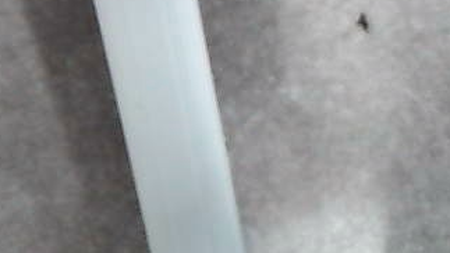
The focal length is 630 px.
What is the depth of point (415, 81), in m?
0.141
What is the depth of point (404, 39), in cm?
13.9
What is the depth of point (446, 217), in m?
0.144
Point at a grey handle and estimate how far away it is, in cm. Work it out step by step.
Position in the image: (179, 174)
Edges: (134, 182), (228, 161)
Apparent span = √((228 - 134)² + (182 - 161)²) = 96 px
Real span ≈ 1.9 cm
Depth = focal length · real span / apparent span = 630 · 1.9 / 96 = 12.5 cm
